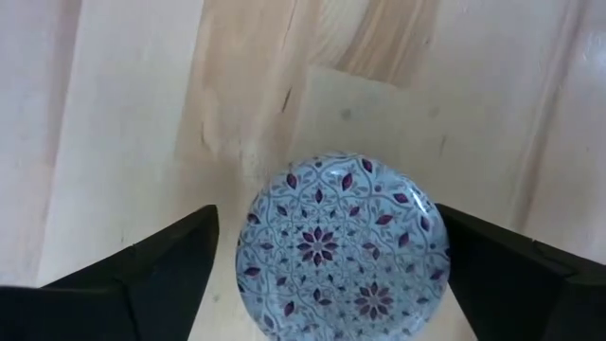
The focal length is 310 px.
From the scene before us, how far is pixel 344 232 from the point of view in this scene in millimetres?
84

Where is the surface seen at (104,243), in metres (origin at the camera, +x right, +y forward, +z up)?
(-0.077, 0.119, -0.029)

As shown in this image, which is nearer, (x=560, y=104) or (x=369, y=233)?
(x=369, y=233)

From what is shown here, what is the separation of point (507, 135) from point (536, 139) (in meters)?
0.012

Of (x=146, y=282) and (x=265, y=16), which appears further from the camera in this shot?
(x=265, y=16)

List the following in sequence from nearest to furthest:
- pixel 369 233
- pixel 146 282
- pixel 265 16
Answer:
pixel 146 282, pixel 369 233, pixel 265 16

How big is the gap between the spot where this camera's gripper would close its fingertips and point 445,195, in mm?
49

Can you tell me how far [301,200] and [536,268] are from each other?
55 mm

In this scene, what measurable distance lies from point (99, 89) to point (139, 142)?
0.024m

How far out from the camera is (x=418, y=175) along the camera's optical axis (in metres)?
0.121

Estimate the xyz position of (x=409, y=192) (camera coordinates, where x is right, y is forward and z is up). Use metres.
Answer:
(0.029, 0.084, -0.006)

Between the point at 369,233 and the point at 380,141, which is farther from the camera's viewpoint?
the point at 380,141

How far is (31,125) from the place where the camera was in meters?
0.113

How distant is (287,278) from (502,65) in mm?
112

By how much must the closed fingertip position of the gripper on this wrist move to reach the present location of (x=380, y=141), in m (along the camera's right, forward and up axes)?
(0.020, 0.010, 0.029)

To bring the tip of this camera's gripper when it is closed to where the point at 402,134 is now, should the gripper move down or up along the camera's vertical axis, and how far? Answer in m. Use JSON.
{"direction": "up", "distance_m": 0.032}

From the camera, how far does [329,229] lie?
84 mm

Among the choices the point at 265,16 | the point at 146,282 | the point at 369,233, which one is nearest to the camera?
the point at 146,282

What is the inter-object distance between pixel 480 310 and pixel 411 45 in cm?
9.1

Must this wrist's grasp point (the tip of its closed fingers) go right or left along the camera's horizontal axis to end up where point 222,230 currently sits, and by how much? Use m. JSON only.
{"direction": "left", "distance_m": 0.041}

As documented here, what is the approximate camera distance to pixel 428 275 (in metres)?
0.085

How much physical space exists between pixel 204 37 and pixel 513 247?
4.57 inches

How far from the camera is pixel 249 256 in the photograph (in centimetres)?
8.7

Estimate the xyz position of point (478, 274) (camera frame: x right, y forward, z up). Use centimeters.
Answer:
(4.7, 8.2, -2.8)

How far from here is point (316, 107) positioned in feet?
0.383

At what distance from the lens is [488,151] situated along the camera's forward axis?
12.1 centimetres

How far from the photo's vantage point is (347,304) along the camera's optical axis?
86mm
